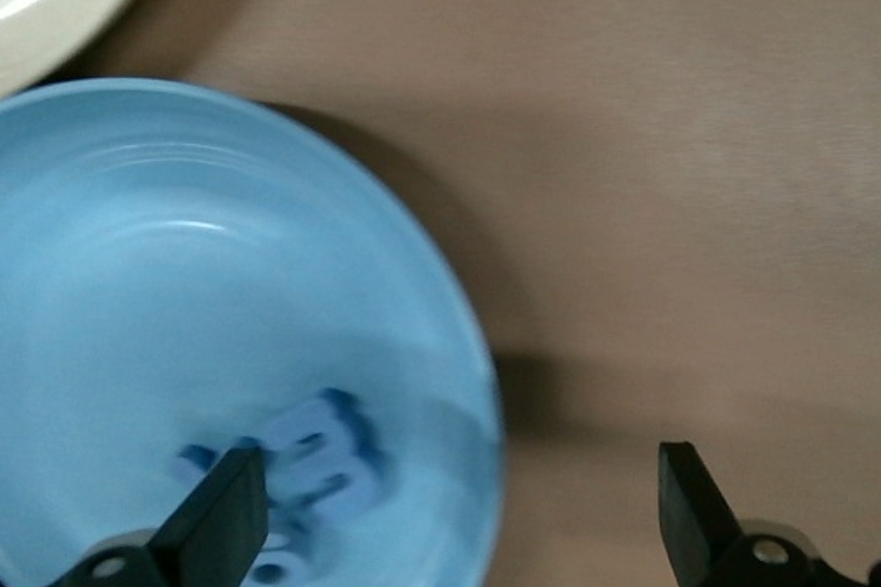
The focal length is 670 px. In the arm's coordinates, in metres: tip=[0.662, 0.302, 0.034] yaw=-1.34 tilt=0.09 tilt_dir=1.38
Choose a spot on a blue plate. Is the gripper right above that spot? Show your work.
Blue plate: at (182, 272)
Going straight down, the gripper lands at: (472, 425)
Gap right in the image: about -0.088 m
Gap up in the image: about 0.039 m
Image right, in the arm's axes = (cos(yaw), sin(yaw)) = (cos(-1.34), sin(-1.34)) = (0.229, -0.973)
Image up, in the arm's axes = (-sin(yaw), cos(yaw)) = (0.973, 0.229)
Move = gap right * image right + gap up * image up = -0.088 * (0.229, -0.973) + 0.039 * (0.973, 0.229) = (0.018, 0.095) m
Goal = tip + move = (0.662, 0.302) + (0.018, 0.095) = (0.680, 0.397) m
Length of the move = sqrt(0.018^2 + 0.095^2) = 0.097 m
Lined up (within 0.02 m)? 0.097 >= 0.02, so no
